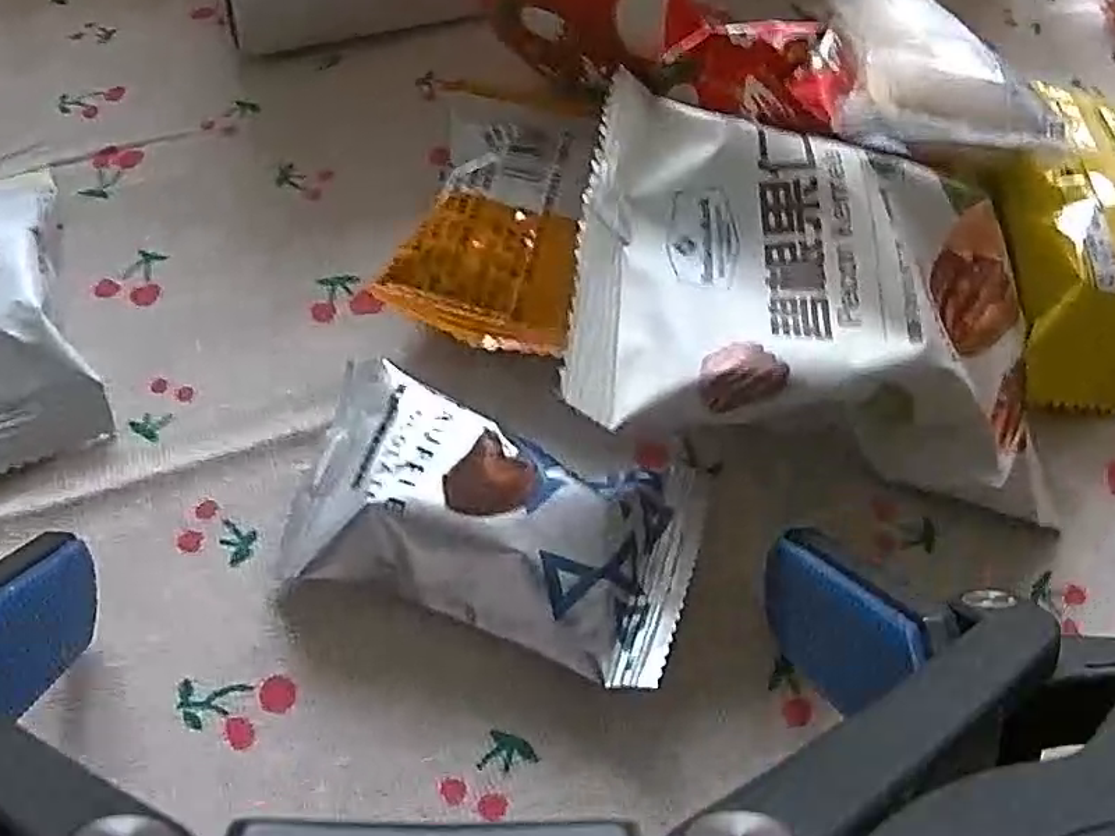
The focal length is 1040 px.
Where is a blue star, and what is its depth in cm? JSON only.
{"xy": [495, 530], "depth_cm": 14.3}
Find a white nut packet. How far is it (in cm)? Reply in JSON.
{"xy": [788, 286], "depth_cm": 15.9}
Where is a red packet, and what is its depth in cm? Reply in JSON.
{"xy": [634, 21], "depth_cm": 19.6}
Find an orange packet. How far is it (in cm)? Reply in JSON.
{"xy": [488, 244], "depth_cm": 18.7}
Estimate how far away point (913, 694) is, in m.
0.075
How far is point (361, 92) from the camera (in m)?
0.241
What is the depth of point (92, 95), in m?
0.245
